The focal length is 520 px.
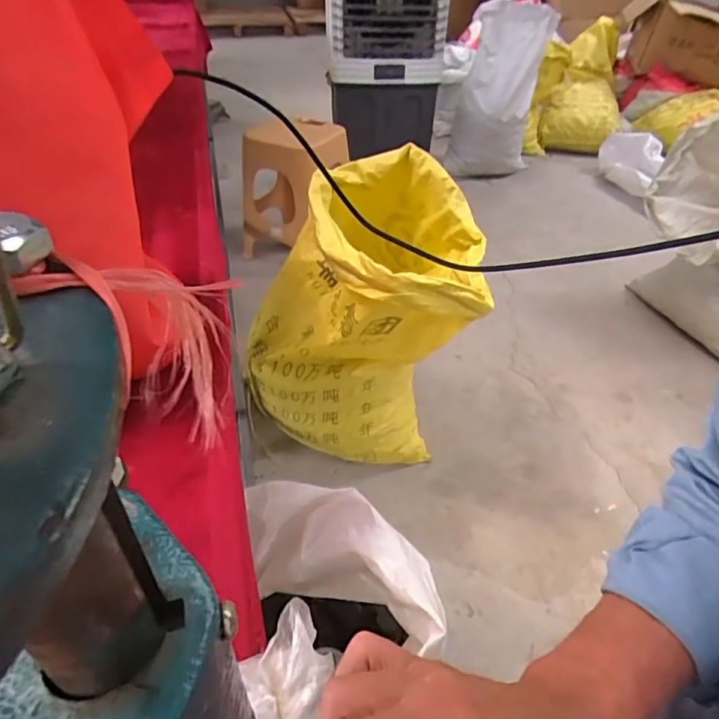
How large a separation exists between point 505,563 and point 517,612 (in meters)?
0.09

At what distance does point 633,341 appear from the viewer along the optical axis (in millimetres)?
1640

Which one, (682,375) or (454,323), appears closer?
(454,323)

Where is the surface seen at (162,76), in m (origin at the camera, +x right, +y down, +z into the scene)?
(-0.171, -0.247, 0.454)

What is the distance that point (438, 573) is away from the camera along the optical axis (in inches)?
41.85

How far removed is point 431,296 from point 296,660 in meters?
0.59

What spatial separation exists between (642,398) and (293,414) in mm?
989

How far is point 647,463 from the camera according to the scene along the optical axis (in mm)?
1275

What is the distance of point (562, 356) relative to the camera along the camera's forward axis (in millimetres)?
1583

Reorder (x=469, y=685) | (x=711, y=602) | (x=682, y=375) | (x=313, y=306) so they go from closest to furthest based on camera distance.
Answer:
(x=469, y=685) → (x=711, y=602) → (x=313, y=306) → (x=682, y=375)

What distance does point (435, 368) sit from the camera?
1.55 meters

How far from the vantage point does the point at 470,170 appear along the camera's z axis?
269.6 cm

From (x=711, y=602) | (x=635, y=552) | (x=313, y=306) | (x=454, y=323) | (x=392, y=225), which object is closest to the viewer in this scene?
(x=711, y=602)

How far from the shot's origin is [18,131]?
0.34 meters

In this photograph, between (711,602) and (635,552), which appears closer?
(711,602)

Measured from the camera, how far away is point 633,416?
1.38m

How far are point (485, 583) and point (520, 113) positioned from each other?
2.31 m

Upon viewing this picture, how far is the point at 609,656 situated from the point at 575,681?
2.4 cm

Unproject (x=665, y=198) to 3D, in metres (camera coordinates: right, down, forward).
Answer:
(0.955, -0.504, 1.563)

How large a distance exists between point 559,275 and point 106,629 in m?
1.93

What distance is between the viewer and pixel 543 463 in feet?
4.22

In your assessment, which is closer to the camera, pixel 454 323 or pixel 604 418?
pixel 454 323

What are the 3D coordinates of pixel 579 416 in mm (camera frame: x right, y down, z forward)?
(597, 154, 1396)
